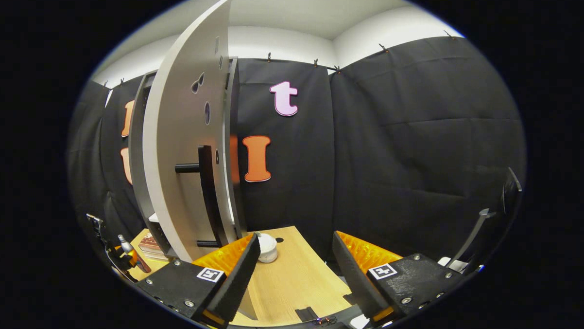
The picture puts pixel column 324, row 67 at a depth of 113.2 cm.
The picture puts pixel column 393, row 148 at a depth of 72.0 cm.
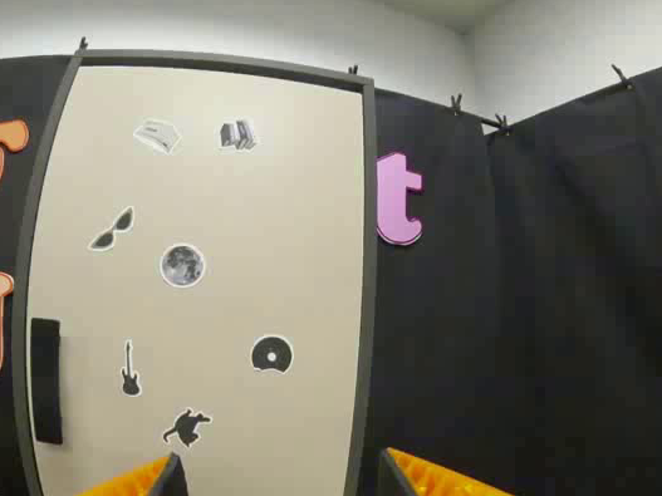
The picture puts the black vertical handle at column 45, row 378 at a depth of 31.9 cm.
The picture puts pixel column 268, row 49 at a depth of 150.3 cm.
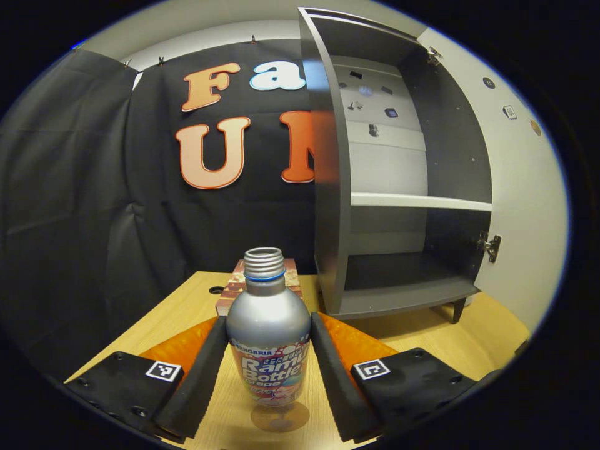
The picture puts pixel column 117, row 185 at a depth of 55.2 cm.
The picture puts the pale wooden table at column 168, row 325 at a depth of 35.2 cm.
